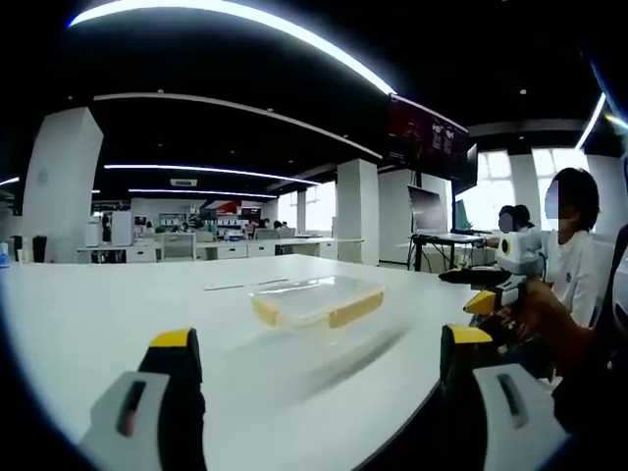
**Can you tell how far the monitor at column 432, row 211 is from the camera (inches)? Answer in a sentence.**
In this image, the depth of the monitor at column 432, row 211 is roughly 39.2 in.

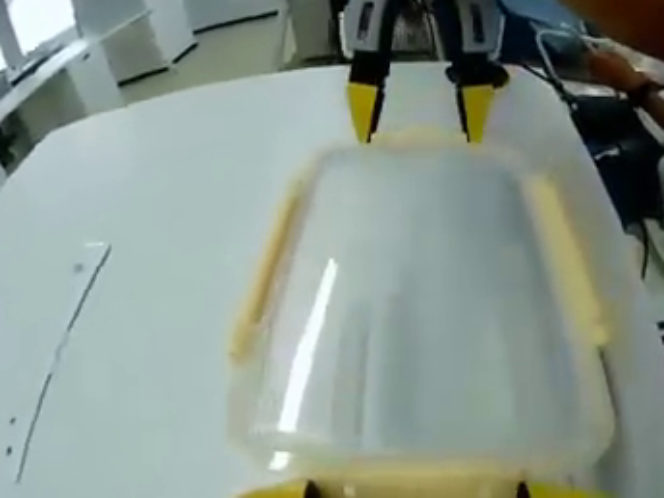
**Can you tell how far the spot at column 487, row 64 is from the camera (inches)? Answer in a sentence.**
In this image, the depth of the spot at column 487, row 64 is roughly 9.0 in.

